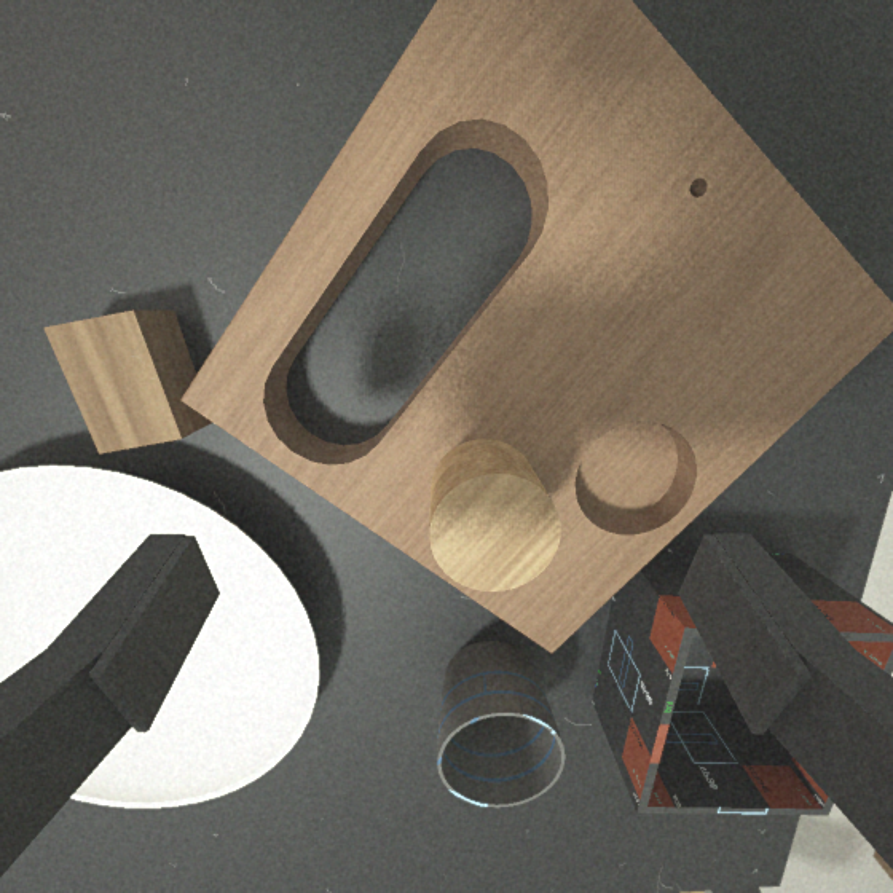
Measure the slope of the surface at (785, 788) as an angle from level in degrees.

90°

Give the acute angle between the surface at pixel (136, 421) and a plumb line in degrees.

90°

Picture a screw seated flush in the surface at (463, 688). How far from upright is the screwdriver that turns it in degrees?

86°

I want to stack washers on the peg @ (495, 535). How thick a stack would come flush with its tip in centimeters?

3 cm

